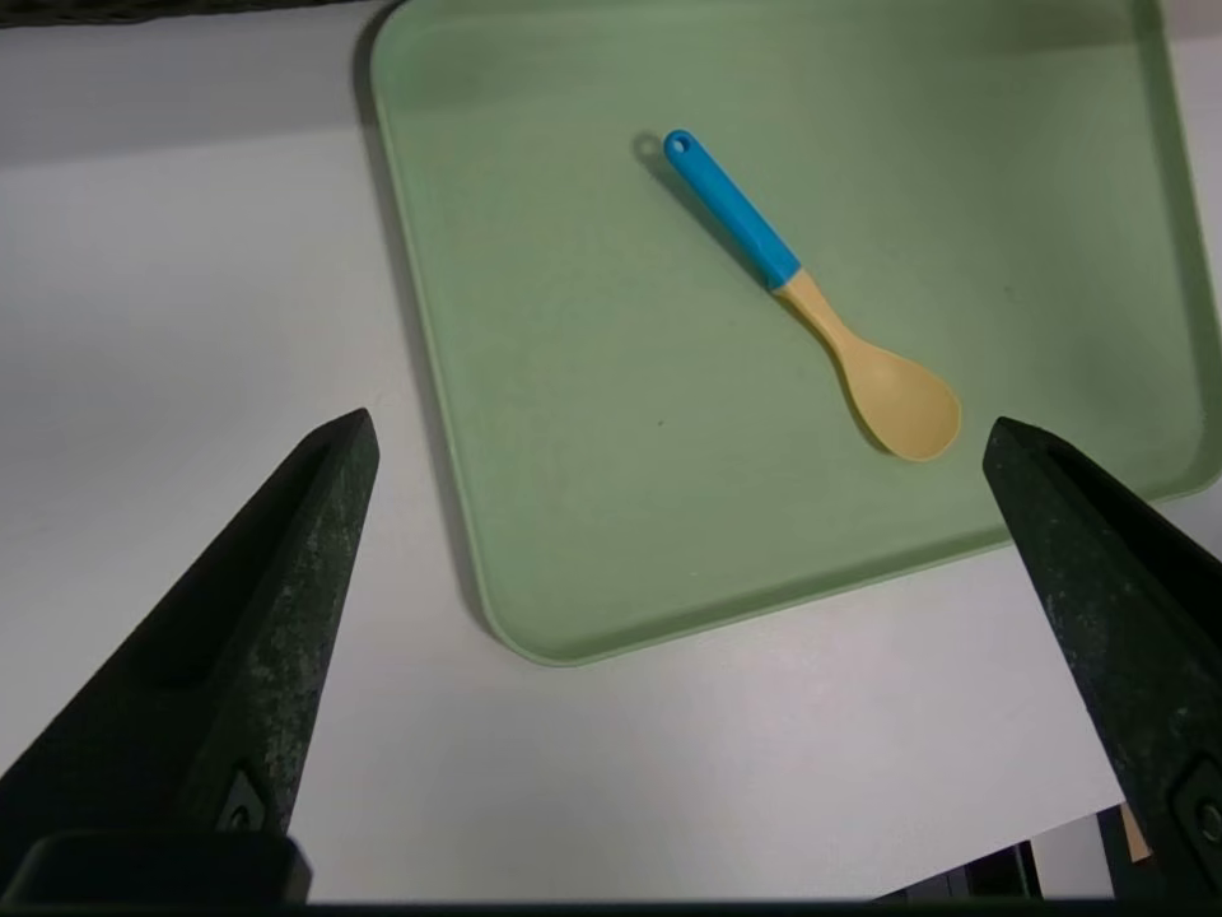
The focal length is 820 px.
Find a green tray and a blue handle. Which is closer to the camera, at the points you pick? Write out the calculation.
Green tray: pixel (942, 135), depth ≈ 37.9 cm
Blue handle: pixel (694, 163), depth ≈ 32.8 cm
Comparison: 32.8 < 37.9
Answer: blue handle
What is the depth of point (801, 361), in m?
0.359
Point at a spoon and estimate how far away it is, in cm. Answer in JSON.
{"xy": [908, 405], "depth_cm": 36.2}
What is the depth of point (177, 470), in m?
0.301
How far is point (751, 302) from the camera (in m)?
0.354
